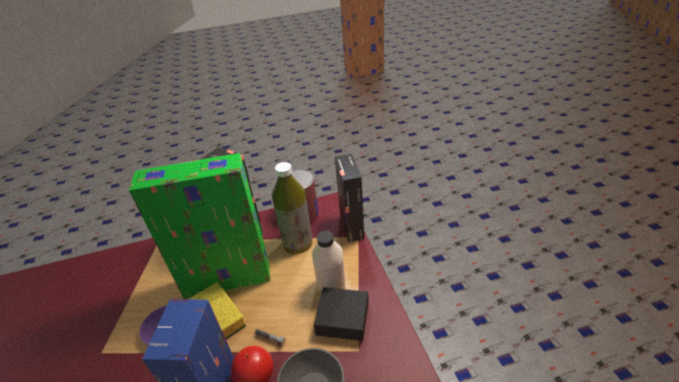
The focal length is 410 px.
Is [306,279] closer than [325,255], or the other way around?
[325,255]

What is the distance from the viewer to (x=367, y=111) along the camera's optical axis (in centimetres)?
284.6

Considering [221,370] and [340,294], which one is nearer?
[221,370]

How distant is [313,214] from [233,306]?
0.292m

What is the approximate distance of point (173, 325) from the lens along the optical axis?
575 millimetres

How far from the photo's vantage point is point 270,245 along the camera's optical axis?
92.3 centimetres

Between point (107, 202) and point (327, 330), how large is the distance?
1990 mm

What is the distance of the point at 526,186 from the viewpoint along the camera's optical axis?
2108 mm

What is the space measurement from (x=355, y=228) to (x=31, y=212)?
85.78 inches

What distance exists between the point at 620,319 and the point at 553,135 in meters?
1.281

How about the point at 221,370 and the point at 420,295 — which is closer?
the point at 221,370

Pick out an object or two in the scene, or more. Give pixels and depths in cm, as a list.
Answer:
- bolt (271, 337): 72.8 cm
- box (203, 223): 71.6 cm
- bottle (328, 262): 74.3 cm

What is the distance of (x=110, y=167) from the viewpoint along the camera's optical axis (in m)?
2.529

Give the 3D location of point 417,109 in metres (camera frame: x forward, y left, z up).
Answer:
(2.821, -0.536, 0.562)

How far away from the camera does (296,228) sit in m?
0.849

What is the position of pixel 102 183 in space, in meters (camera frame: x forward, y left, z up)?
(2.395, 1.388, 0.042)

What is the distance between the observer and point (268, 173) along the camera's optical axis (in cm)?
235.9

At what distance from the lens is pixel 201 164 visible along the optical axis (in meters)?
0.687
